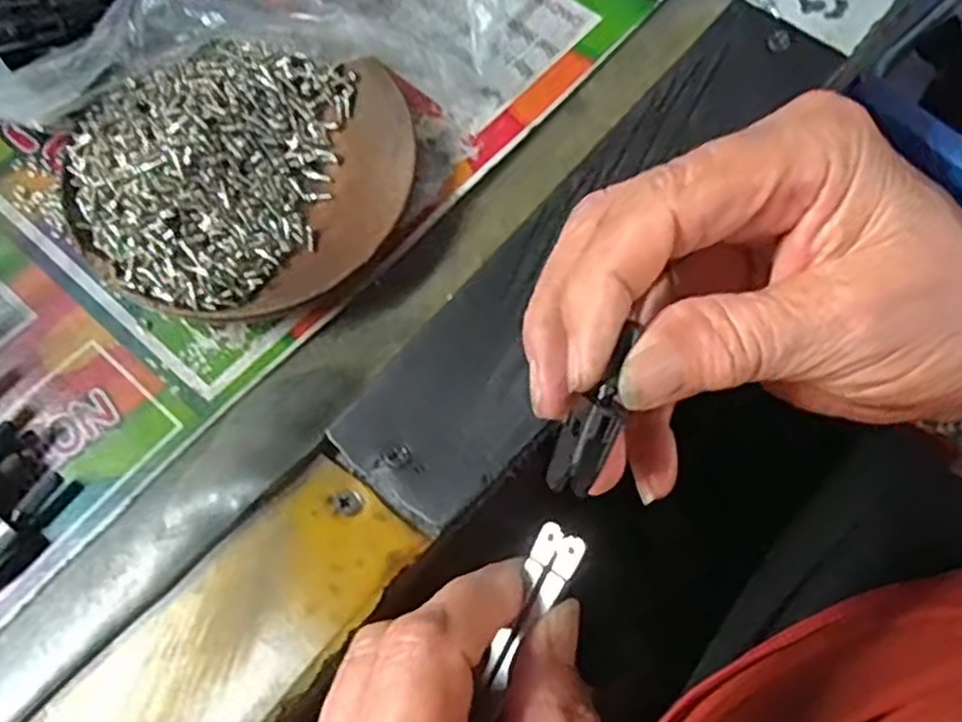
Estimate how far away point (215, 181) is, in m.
0.239
